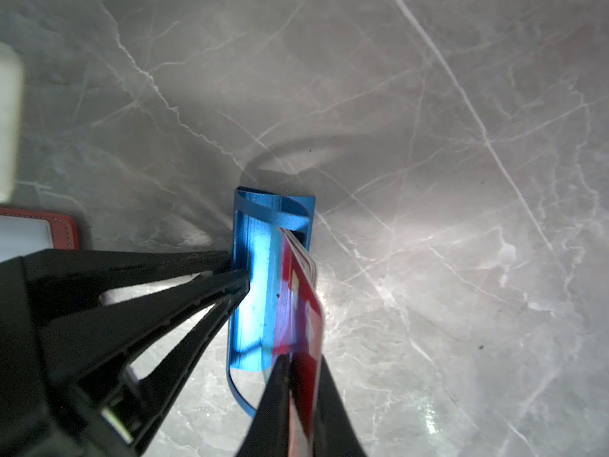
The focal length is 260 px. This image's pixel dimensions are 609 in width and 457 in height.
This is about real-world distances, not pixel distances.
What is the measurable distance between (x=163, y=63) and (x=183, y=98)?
0.018 meters

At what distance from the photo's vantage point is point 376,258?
0.156 m

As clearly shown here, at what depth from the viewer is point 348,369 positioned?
17.9 cm

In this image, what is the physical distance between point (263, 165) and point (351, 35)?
7.4cm

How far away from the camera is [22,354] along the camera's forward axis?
70 mm

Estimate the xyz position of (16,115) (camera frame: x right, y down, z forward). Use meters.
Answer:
(-0.155, -0.057, 0.133)

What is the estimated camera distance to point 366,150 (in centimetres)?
13.8

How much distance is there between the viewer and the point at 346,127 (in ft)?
0.441

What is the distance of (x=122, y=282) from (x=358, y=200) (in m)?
0.122

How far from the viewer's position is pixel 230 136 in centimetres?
13.6

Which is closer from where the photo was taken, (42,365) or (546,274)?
(42,365)

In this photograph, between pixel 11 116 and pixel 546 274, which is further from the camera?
pixel 546 274

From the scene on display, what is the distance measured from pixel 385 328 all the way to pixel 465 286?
0.054 metres

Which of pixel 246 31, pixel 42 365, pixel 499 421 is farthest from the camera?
pixel 499 421

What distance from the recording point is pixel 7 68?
4.98 inches

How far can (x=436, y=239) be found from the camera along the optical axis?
0.499 feet

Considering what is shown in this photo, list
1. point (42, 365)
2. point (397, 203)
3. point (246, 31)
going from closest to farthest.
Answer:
point (42, 365) → point (246, 31) → point (397, 203)

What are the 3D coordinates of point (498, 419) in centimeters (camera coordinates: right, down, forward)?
(13.8, 12.9, 19.0)

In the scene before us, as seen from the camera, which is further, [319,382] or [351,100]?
[351,100]

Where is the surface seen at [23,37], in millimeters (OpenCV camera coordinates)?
(-141, -89, 123)

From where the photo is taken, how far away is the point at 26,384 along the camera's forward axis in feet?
0.223

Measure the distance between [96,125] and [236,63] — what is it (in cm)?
8.3

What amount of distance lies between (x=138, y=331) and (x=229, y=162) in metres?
0.086
